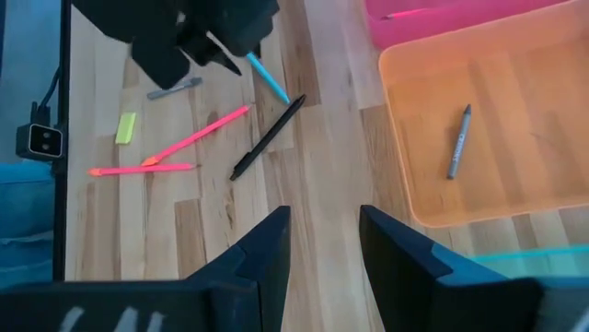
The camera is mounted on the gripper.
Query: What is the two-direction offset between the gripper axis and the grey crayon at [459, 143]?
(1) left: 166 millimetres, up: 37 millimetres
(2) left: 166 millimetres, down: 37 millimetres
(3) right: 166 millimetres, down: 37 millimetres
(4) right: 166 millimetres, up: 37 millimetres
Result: (3)
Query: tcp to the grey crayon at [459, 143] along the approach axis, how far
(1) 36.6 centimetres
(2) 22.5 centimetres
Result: (2)
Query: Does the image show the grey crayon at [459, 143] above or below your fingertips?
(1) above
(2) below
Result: (1)
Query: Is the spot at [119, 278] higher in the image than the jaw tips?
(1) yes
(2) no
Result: (2)
